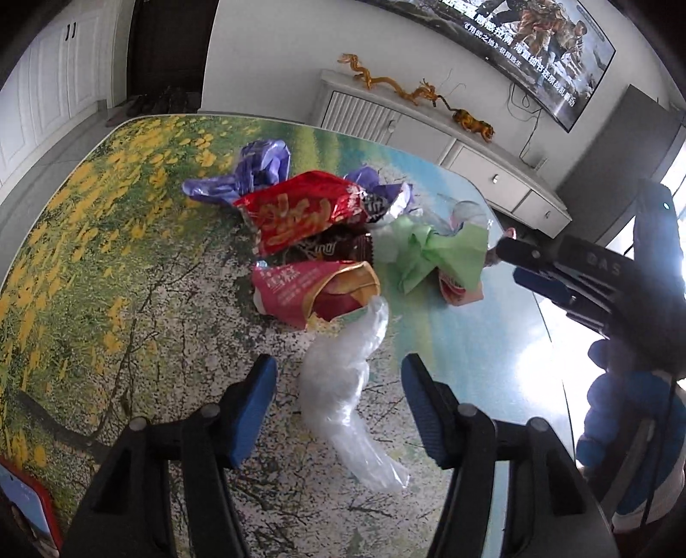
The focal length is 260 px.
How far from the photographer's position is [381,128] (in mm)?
931

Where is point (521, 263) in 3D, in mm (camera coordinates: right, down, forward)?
(128, -18, 153)

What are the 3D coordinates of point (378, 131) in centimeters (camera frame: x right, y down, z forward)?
(16.4, -65.2, 94.3)

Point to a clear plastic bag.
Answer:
(343, 386)

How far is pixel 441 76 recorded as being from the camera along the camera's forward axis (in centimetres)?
88.8

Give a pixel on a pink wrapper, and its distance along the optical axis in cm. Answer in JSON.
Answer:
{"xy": [313, 292], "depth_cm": 13.2}

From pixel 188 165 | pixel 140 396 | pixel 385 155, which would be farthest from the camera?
pixel 385 155

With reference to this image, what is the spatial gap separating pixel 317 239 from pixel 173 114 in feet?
1.06

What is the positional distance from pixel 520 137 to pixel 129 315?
1.85 metres

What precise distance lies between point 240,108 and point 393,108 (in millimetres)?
777

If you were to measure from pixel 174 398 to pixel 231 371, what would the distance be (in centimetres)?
3.7

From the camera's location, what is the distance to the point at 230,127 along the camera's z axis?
0.870ft

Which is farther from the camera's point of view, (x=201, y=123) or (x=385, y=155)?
(x=385, y=155)

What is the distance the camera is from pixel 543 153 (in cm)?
118.0

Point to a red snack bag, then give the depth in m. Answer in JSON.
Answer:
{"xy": [296, 215], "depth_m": 0.145}

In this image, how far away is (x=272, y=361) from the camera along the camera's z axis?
10.9cm

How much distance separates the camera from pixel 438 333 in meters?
0.19

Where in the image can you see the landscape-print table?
[85,266]

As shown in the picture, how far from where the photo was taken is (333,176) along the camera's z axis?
0.15m

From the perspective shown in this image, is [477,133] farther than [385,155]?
Yes

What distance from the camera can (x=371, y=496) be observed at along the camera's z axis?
0.11m
